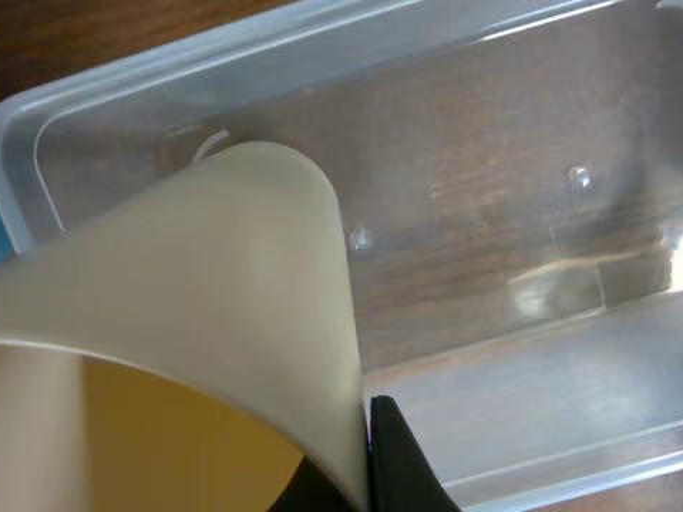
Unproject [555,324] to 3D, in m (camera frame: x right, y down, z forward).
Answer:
(0.122, 0.039, 0.255)

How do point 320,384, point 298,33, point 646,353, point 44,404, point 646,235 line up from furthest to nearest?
point 646,235 → point 646,353 → point 298,33 → point 44,404 → point 320,384

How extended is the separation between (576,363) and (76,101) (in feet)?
0.784

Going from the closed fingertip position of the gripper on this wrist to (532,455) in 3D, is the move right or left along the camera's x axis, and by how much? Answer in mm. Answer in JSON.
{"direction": "right", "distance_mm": 73}

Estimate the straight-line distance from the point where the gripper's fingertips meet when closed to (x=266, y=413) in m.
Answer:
0.037

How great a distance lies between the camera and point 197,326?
0.069 m

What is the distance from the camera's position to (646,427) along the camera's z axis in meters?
0.174

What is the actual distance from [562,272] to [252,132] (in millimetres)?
181

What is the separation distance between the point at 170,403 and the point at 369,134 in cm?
15.8

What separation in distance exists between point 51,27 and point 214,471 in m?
0.216

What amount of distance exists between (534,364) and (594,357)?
3.0cm

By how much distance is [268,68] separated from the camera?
0.730ft

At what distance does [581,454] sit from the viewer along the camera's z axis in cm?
17.4

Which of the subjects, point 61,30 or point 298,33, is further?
point 61,30

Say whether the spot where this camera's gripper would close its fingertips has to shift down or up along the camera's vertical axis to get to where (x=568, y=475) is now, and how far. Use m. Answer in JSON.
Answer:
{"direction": "down", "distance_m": 0.051}

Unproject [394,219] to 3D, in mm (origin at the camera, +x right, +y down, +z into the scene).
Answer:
(28, -19, 242)

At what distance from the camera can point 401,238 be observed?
0.245m

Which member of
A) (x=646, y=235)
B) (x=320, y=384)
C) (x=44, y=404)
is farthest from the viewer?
(x=646, y=235)

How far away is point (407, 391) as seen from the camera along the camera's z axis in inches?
10.57

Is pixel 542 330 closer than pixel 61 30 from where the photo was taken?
No

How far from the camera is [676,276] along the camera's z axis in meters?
0.247

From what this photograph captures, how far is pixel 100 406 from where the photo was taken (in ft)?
0.387

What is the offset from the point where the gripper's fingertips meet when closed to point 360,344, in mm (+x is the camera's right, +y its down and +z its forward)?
(6, 16, 167)

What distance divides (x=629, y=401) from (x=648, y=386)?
0.014 m

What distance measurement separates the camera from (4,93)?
0.229 m

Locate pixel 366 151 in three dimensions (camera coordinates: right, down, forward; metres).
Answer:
(0.013, -0.053, 0.233)

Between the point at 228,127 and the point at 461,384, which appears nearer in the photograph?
the point at 228,127
